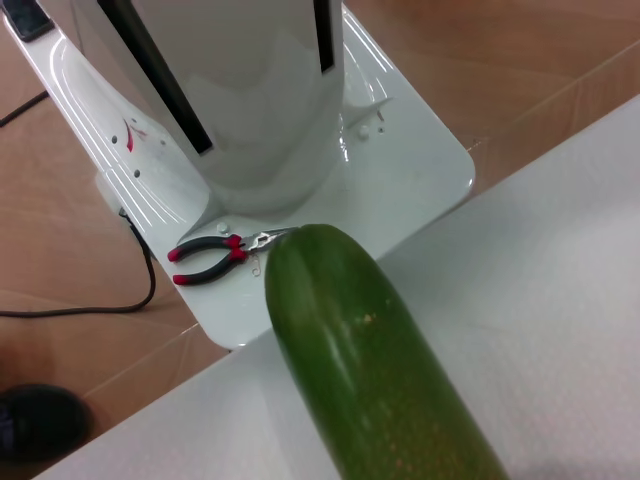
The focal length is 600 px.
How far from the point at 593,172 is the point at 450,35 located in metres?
0.789

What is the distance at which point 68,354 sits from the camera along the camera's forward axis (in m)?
0.981

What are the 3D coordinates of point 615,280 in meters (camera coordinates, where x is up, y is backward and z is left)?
(-0.015, -0.247, -0.117)

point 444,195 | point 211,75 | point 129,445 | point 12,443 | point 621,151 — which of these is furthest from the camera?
point 12,443

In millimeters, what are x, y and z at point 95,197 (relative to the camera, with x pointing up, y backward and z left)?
(75, -1027, 389)

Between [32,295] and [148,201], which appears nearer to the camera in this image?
[148,201]

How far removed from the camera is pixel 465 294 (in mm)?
247

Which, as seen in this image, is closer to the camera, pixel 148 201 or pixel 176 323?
pixel 148 201

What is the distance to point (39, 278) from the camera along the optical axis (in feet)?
3.299

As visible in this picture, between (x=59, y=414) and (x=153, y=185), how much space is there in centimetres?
43.3

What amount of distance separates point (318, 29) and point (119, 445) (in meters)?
0.412

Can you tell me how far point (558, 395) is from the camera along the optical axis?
0.233 m

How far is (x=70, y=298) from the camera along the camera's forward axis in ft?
3.274

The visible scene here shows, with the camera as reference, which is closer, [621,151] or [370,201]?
[621,151]

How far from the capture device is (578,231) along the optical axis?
253 millimetres

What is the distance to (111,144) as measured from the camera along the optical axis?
0.750 m

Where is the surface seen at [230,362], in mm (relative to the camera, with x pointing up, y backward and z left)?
(-45, -228, 36)

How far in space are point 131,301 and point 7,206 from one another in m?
0.272

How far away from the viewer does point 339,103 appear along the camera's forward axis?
0.648 meters

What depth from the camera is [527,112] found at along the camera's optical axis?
0.954 m

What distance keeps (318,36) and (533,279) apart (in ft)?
1.198

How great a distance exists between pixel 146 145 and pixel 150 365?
400mm

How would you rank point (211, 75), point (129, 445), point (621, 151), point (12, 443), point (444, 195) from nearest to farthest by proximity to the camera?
point (129, 445) → point (621, 151) → point (211, 75) → point (444, 195) → point (12, 443)
